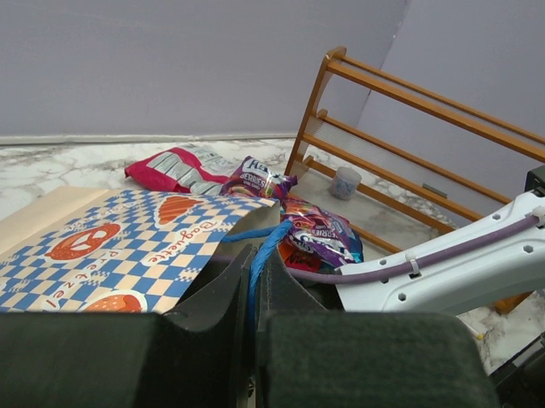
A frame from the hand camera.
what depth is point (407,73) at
97.7 centimetres
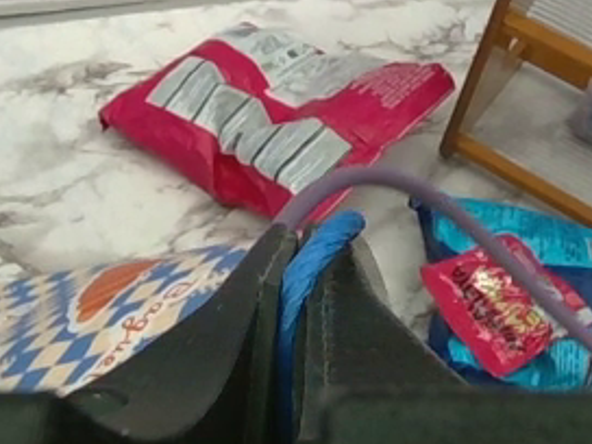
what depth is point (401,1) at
88.8 centimetres
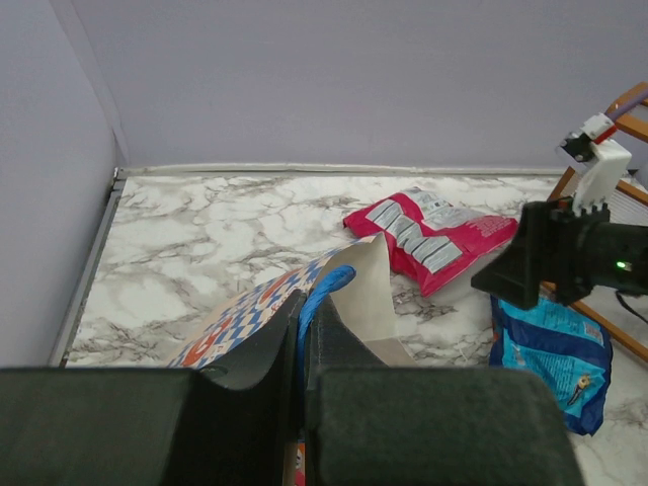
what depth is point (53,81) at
54.5 centimetres
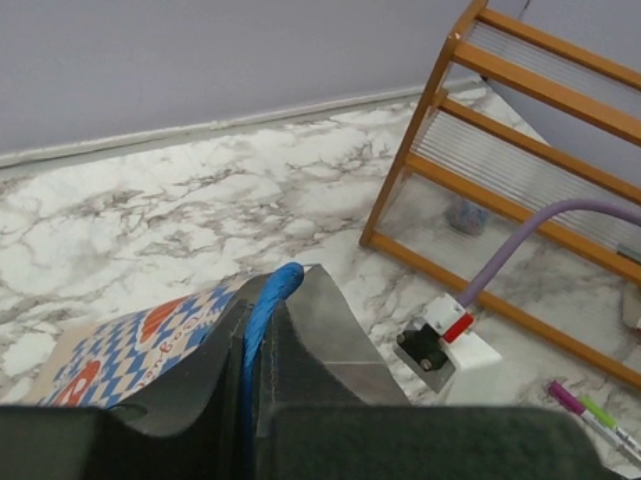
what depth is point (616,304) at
73.6 centimetres
